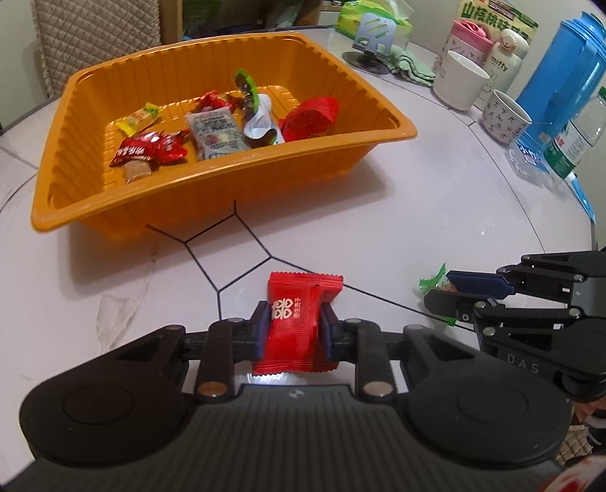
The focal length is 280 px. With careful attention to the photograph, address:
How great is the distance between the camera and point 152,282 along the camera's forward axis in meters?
0.172

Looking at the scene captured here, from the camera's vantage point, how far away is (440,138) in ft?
1.076

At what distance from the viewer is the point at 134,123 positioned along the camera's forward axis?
22.9 centimetres

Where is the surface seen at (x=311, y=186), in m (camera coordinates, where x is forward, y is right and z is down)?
(0.238, 0.013, -0.045)

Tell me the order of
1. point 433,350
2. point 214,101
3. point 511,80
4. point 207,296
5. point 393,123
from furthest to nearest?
point 511,80
point 214,101
point 393,123
point 207,296
point 433,350

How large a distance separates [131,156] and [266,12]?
1286mm

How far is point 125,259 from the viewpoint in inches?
6.90

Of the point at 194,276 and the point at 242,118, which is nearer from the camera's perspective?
the point at 194,276

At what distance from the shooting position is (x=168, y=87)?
0.830ft

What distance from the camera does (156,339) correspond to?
0.084m

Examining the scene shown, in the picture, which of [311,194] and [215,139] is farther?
[311,194]

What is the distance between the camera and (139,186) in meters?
0.128

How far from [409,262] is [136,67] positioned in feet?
1.064

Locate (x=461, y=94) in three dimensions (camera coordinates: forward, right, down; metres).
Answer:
(0.361, 0.271, -0.238)

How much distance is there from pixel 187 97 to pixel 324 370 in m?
0.300

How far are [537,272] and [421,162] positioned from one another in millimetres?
185

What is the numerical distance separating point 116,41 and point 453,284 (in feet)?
3.525

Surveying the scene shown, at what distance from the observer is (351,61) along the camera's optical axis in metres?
0.406

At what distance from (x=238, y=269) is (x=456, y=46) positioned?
55.5 centimetres

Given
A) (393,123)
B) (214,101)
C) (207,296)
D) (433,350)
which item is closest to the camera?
(433,350)

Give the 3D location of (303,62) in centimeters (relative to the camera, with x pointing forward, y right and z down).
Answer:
(27.8, 0.8, -20.4)

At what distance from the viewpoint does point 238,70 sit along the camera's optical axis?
254 mm

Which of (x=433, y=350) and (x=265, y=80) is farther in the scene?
(x=265, y=80)
